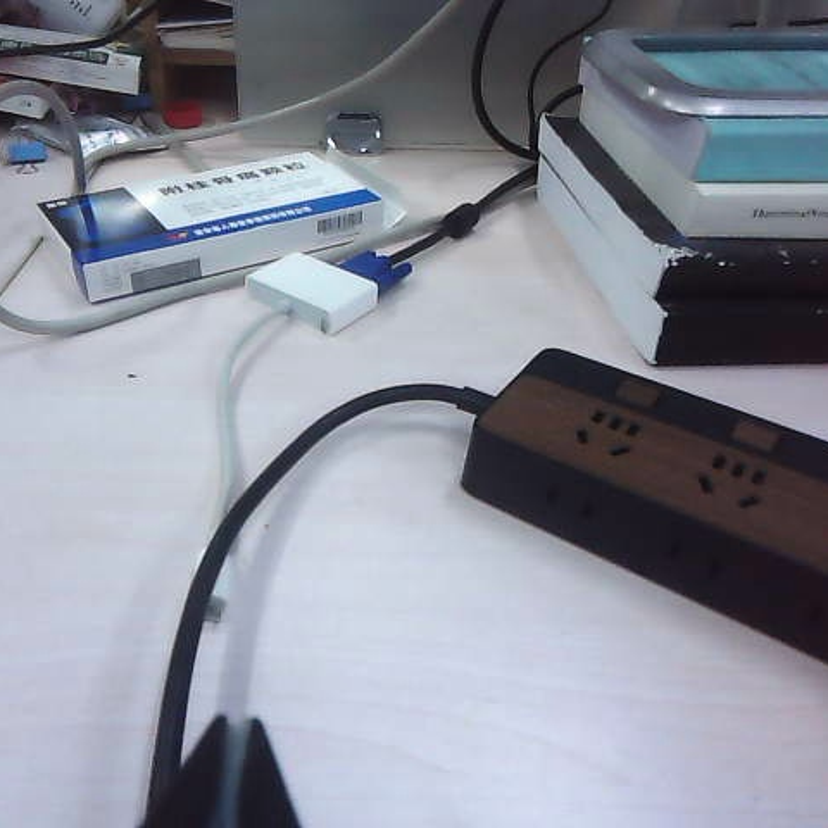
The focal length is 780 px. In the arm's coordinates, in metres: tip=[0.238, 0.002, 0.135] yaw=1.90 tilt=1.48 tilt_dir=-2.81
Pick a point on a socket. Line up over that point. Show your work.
Socket: pixel (721, 504)
Going straight down, the gripper lands: below the image
Offset right in the image: about 0.138 m
Offset up in the image: about 0.138 m
Image right, in the arm's axes = (cos(yaw), sin(yaw)) = (cos(1.90), sin(1.90)) = (-0.323, 0.946)
Image up, in the arm's axes = (-sin(yaw), cos(yaw)) = (-0.946, -0.323)
Move = offset right * image right + offset up * image up = 0.138 * (-0.323, 0.946) + 0.138 * (-0.946, -0.323) = (-0.175, 0.086) m
New position = tip + move = (0.238, 0.002) + (-0.175, 0.086) = (0.063, 0.088) m
Distance to move = sqrt((-0.175)^2 + 0.086^2) = 0.195 m
Already lined up (within 0.02 m)? 0.195 >= 0.02, so no
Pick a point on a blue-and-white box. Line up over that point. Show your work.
Blue-and-white box: pixel (185, 228)
Going straight down, the gripper lands: below the image
Offset right in the image: about -0.067 m
Offset up in the image: about 0.366 m
Image right, in the arm's axes = (cos(yaw), sin(yaw)) = (cos(1.90), sin(1.90)) = (-0.323, 0.946)
Image up, in the arm's axes = (-sin(yaw), cos(yaw)) = (-0.946, -0.323)
Move = offset right * image right + offset up * image up = -0.067 * (-0.323, 0.946) + 0.366 * (-0.946, -0.323) = (-0.325, -0.182) m
New position = tip + move = (0.238, 0.002) + (-0.325, -0.182) = (-0.087, -0.180) m
Distance to move = sqrt((-0.325)^2 + (-0.182)^2) = 0.372 m
Already lined up (within 0.02 m)? 0.372 >= 0.02, so no
